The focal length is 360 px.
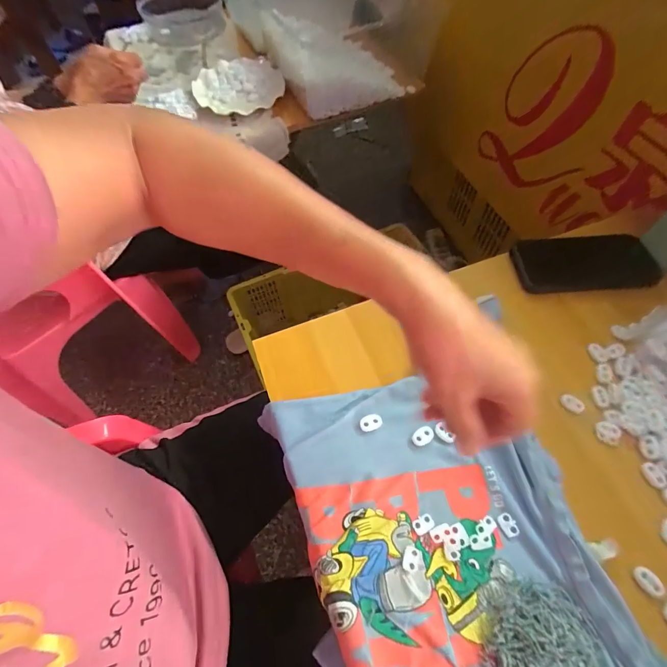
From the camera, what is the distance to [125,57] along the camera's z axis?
0.608 m

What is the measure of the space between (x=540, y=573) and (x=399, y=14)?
4.455ft

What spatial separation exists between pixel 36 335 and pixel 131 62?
0.526 metres

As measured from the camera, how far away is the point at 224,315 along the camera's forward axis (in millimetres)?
1122

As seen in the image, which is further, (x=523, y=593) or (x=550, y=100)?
(x=550, y=100)

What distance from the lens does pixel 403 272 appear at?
0.698 feet

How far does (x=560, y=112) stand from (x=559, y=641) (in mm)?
725

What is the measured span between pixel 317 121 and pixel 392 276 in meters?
0.638

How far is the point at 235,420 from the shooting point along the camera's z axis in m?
0.498

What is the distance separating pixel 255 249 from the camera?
0.266 meters

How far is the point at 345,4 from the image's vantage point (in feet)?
2.926

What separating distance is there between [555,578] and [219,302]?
0.995 m

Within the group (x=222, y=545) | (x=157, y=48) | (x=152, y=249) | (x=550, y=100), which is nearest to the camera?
(x=222, y=545)

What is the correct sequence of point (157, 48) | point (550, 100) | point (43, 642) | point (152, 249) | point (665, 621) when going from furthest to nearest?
point (157, 48)
point (152, 249)
point (550, 100)
point (665, 621)
point (43, 642)

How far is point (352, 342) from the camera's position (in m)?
0.460

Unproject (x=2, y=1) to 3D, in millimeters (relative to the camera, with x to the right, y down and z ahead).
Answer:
(-1307, -1313, 1410)

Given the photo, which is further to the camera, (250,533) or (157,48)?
(157,48)

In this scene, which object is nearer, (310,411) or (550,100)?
(310,411)

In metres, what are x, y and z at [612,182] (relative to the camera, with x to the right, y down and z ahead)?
(0.433, -0.234, 0.555)

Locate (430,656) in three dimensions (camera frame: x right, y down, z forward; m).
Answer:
(0.075, 0.252, 0.278)

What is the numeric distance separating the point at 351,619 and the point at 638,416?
327 millimetres

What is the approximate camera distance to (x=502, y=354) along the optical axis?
209mm

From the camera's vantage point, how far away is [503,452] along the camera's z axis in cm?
34.3
